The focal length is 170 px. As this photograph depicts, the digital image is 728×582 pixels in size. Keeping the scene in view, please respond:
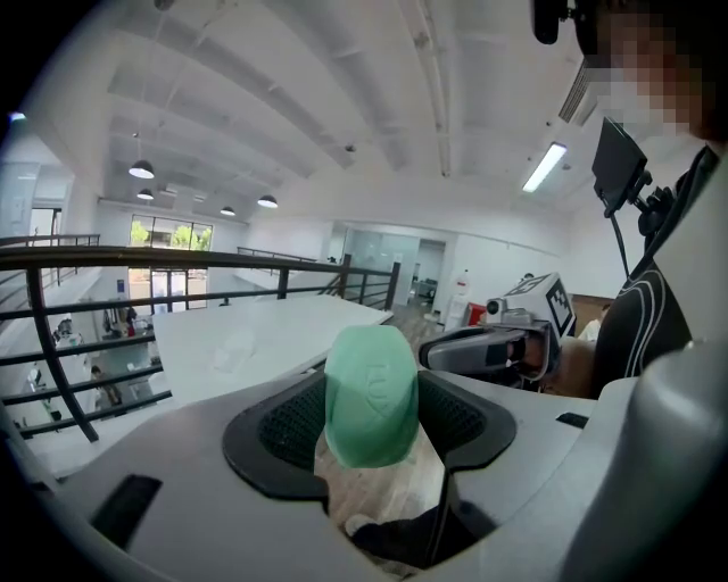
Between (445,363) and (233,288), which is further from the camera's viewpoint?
(233,288)

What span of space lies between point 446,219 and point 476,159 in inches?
59.27

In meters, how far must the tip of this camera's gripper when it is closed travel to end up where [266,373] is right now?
0.474

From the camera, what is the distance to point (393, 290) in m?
4.367

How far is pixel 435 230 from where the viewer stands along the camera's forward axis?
392.2cm

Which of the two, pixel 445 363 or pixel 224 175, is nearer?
pixel 445 363

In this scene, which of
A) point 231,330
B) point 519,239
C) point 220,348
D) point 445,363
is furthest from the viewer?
point 519,239

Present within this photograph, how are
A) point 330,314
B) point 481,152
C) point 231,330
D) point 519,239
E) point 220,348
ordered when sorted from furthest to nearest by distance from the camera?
point 519,239 → point 481,152 → point 330,314 → point 231,330 → point 220,348

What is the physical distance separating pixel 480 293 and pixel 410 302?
11.340 ft

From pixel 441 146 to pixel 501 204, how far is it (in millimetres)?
1949

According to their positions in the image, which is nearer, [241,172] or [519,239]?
[519,239]

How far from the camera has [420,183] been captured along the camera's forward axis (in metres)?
3.896

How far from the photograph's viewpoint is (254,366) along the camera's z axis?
1.427 feet

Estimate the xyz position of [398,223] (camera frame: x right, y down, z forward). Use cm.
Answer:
(77.2, -172.2, 419.4)

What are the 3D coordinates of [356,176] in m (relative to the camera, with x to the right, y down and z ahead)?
(-0.352, -3.388, 4.560)

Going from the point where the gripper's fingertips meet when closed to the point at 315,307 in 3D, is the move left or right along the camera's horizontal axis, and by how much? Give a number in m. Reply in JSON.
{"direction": "left", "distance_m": 0.378}

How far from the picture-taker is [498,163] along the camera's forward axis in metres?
2.512

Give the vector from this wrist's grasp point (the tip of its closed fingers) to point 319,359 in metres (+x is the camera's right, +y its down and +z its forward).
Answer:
(-0.187, 0.198, 0.476)

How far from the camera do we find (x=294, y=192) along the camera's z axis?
5.512 m

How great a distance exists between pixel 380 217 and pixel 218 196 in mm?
6526

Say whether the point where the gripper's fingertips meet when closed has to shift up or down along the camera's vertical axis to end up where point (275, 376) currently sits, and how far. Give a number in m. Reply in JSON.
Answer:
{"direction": "down", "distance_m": 0.193}

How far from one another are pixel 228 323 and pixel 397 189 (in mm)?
4719

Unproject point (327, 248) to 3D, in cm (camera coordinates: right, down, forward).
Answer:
(-138.2, -141.3, 556.7)

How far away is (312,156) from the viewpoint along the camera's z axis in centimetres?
407.9

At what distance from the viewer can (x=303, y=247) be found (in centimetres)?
560.9

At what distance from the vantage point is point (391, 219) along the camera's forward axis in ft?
13.985

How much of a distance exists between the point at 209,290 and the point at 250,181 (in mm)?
4849
